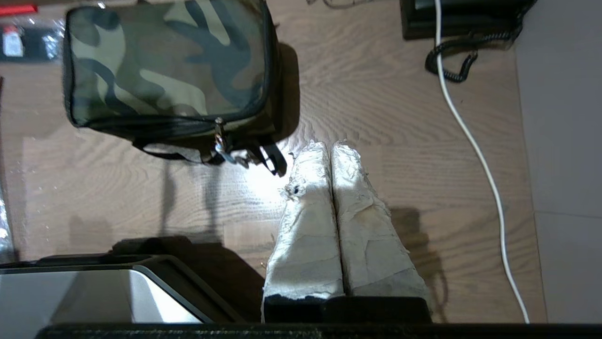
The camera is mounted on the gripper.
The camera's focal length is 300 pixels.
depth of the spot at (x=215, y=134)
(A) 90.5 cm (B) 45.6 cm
B
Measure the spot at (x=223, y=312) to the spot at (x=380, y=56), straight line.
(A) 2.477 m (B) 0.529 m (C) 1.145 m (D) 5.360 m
B
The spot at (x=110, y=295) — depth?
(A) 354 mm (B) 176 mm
A
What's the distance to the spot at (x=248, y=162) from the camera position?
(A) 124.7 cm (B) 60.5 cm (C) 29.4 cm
B
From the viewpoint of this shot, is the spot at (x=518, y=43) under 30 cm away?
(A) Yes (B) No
B
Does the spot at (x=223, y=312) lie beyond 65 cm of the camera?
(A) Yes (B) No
B
